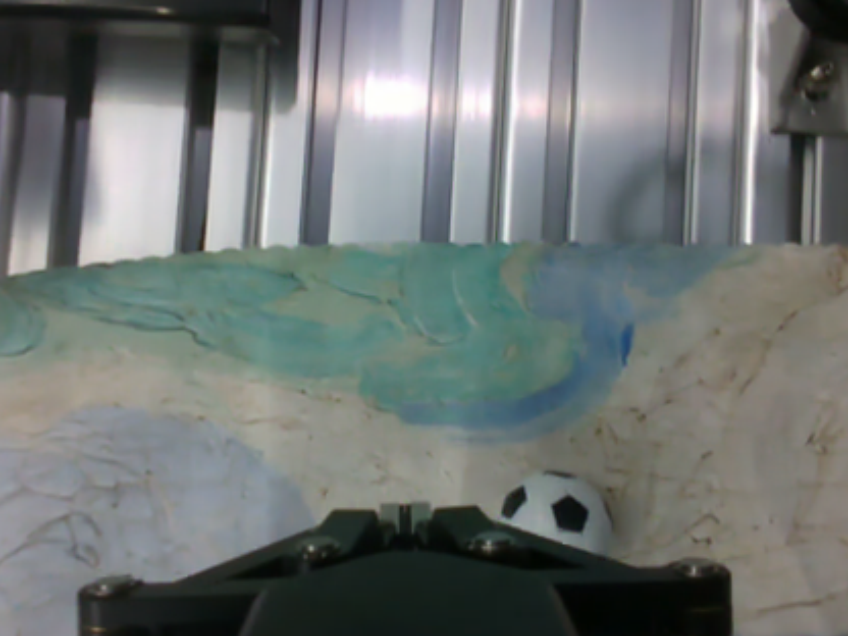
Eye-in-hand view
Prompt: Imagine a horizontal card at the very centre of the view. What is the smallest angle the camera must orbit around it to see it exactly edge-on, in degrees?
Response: 87 degrees

